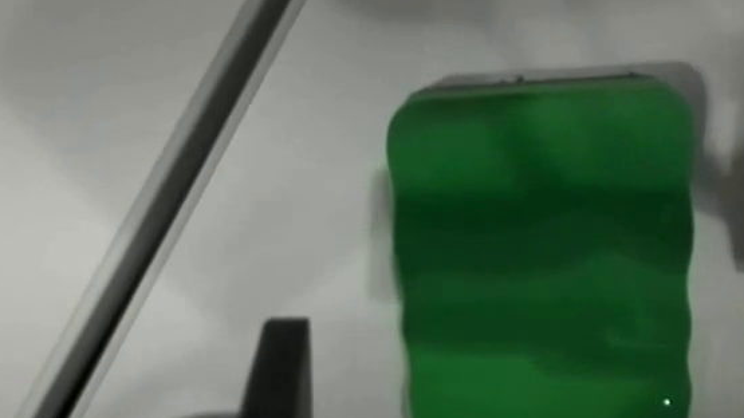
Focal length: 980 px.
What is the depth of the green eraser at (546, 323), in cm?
19.3
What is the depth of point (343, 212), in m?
0.21
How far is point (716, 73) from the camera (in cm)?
19.4
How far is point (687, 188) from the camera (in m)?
0.18
